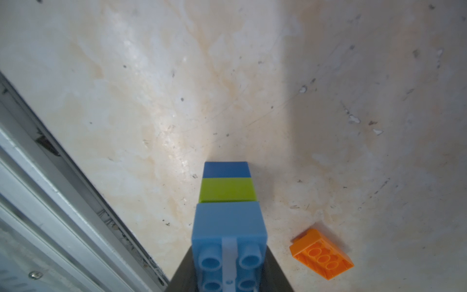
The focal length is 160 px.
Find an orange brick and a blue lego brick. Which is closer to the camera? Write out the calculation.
Orange brick: at (313, 250), depth ≈ 15.3 cm
Blue lego brick: at (229, 237), depth ≈ 6.6 cm
Depths: 6.6 < 15.3
Closer to the camera: blue lego brick
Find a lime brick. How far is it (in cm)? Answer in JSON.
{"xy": [224, 189], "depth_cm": 9.1}
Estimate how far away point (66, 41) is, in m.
0.079
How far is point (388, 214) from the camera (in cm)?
14.7
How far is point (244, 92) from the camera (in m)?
0.094
